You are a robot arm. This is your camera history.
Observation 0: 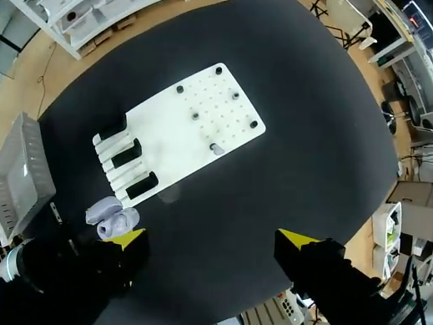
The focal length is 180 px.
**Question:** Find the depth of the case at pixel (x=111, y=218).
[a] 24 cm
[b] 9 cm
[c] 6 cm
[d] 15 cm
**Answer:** [d] 15 cm

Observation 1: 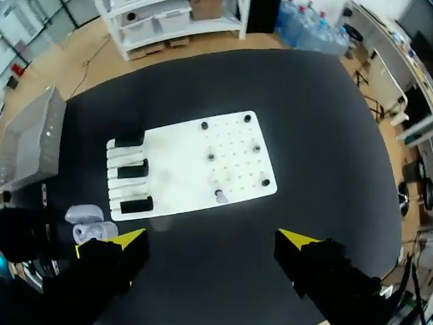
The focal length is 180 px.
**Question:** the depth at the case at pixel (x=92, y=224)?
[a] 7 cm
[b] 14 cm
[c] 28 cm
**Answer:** [b] 14 cm

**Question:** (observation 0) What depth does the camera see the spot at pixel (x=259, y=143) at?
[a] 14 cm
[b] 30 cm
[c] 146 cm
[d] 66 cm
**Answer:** [b] 30 cm

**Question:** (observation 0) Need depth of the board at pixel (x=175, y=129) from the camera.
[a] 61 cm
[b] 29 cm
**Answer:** [b] 29 cm

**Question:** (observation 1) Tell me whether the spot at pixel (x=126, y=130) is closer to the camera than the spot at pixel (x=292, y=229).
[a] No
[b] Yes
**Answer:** [a] No

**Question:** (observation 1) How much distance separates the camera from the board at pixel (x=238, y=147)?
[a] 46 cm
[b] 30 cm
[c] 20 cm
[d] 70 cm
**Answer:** [b] 30 cm

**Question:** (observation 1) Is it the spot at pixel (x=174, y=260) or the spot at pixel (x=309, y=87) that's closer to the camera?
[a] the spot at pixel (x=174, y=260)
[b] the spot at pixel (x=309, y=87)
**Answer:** [a] the spot at pixel (x=174, y=260)

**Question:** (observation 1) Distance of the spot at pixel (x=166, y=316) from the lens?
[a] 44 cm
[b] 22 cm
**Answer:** [b] 22 cm

